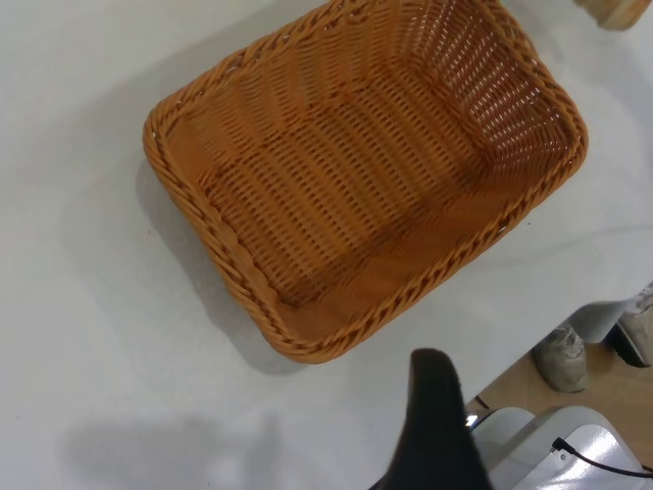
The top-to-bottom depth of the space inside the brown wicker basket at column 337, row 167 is 82mm.
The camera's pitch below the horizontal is 70°.
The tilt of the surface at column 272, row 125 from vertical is 31°.
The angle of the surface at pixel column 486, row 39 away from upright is 10°.
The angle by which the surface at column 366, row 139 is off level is 3°.
